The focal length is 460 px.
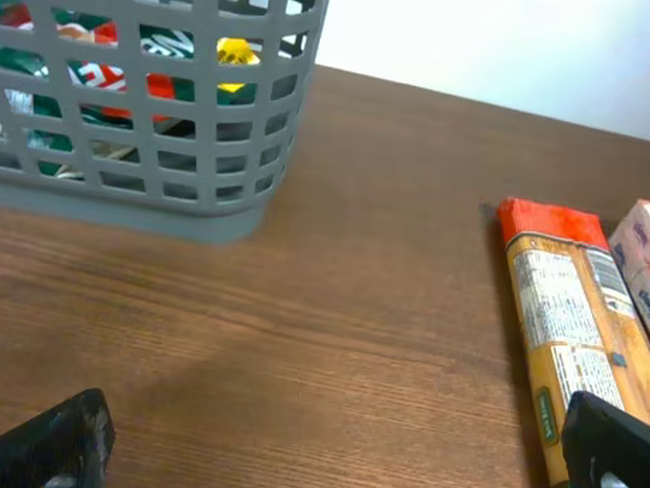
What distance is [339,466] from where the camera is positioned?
0.228 metres

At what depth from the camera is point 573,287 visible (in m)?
0.305

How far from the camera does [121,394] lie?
0.237m

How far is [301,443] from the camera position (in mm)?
233

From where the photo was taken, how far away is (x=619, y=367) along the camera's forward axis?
26.1 cm

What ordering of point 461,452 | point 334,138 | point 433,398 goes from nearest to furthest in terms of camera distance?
point 461,452
point 433,398
point 334,138

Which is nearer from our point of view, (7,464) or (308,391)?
(7,464)

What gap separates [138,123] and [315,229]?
0.508 feet

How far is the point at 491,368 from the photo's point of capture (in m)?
0.285

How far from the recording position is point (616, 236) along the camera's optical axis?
0.369 metres

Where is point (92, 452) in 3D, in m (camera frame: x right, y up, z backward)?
(-0.045, -0.040, -0.089)

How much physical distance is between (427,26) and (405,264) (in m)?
0.341

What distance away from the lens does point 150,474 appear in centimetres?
21.2

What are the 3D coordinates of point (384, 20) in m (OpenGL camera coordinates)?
(0.071, 0.265, -0.540)

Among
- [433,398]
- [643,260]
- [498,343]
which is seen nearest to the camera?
[433,398]

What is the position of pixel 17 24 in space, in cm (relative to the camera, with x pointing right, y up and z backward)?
(-13.7, 9.8, -20.7)

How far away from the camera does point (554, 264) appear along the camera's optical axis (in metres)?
0.320

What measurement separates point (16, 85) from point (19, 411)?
15.7cm

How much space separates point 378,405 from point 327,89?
0.394m

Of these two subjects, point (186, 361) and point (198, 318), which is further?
point (198, 318)

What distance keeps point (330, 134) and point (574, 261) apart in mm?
254

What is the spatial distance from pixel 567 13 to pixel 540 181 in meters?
0.207
